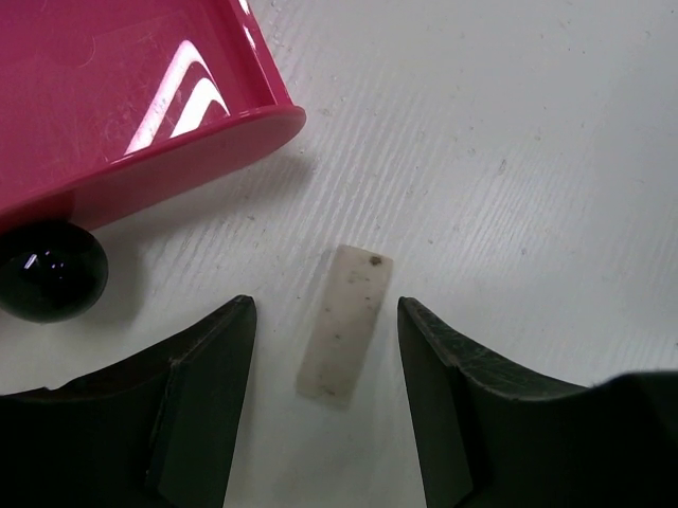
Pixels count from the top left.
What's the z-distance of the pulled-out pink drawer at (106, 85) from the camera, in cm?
I'd say 14.5 cm.
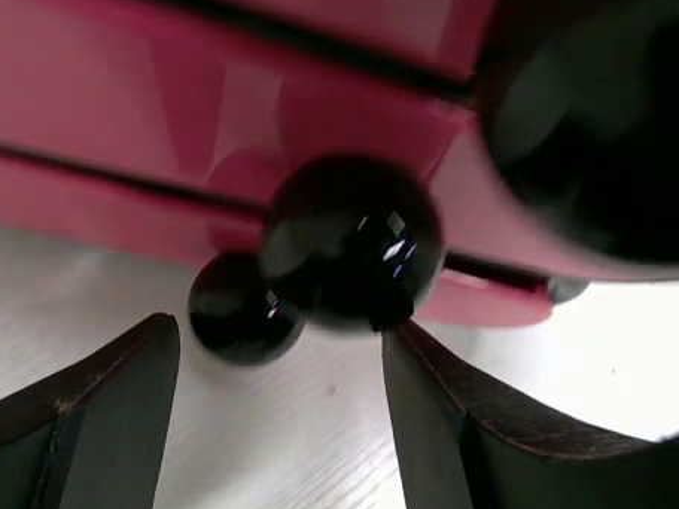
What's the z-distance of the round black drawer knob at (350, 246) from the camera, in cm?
I'd say 8.5 cm.
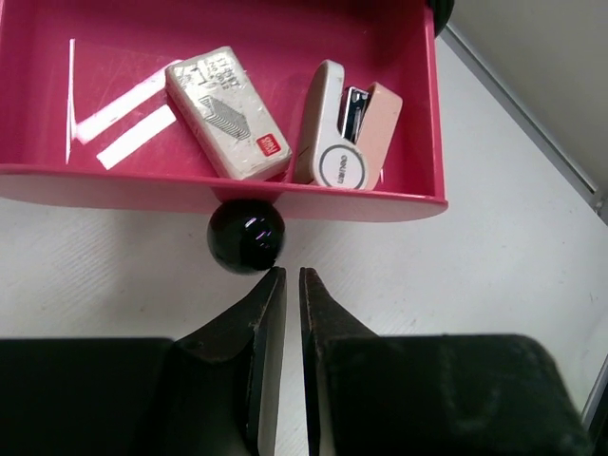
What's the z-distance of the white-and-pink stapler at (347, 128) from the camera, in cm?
I'd say 15.9 cm.
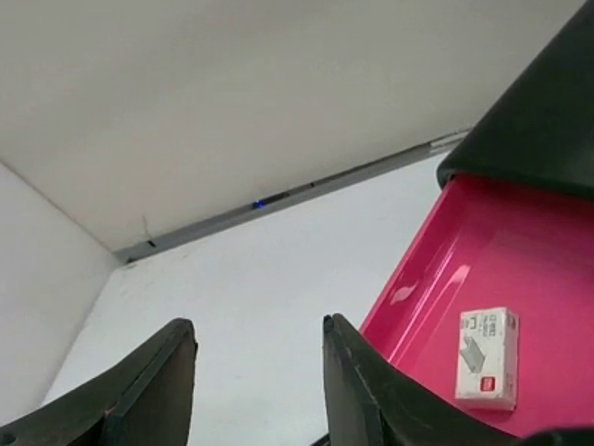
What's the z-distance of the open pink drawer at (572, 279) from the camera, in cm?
I'd say 33.1 cm.
